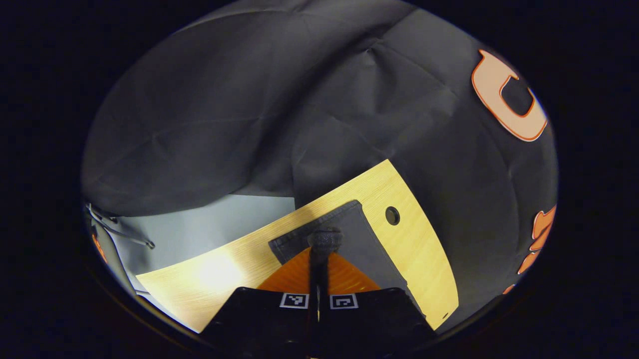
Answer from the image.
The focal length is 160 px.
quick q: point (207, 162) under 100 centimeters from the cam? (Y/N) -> Y
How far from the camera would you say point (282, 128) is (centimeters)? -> 53.5 centimeters
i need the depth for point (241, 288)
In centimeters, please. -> 6.4 centimeters
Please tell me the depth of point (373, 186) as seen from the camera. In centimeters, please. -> 41.7 centimeters
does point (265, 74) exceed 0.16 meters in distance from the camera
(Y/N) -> Y
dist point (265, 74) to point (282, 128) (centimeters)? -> 25.9 centimeters
